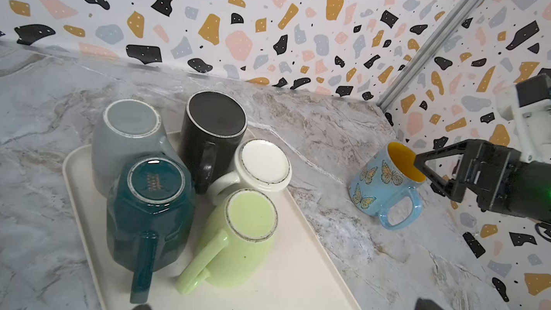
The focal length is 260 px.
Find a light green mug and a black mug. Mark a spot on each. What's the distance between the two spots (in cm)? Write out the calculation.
Light green mug: pixel (235, 241), depth ≈ 25.0 cm
Black mug: pixel (214, 120), depth ≈ 32.1 cm
Gap across the image ≈ 12.7 cm
Depth gap = 32.1 - 25.0 = 7.1 cm
Distance = √(gap across the image² + depth gap²) = √(12.7² + 7.1²) = 14.5 cm
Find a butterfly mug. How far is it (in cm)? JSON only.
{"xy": [390, 178], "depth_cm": 42.4}
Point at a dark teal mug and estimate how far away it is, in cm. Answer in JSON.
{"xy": [153, 194], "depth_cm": 22.1}
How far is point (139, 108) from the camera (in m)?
0.28
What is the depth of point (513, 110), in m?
0.29
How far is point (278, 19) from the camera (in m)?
0.51
